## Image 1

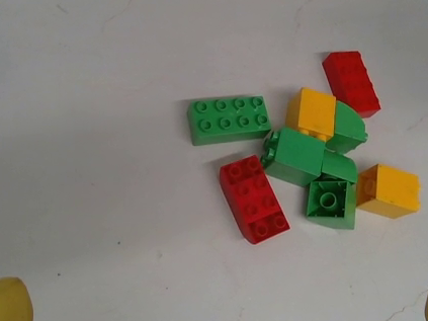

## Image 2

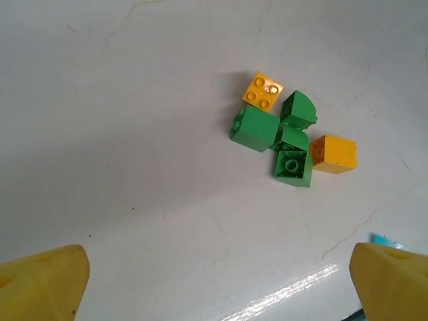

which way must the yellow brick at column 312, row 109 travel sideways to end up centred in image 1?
Left.
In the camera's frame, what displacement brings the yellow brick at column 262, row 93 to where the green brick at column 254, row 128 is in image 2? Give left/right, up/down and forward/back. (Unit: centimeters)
0.9 centimeters to the left, then 3.7 centimeters down, then 0.7 centimeters back.
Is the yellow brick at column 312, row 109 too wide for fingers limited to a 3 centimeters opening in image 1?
Yes.
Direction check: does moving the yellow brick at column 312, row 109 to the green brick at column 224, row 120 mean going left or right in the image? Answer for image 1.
Left.
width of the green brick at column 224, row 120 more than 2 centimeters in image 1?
Yes.
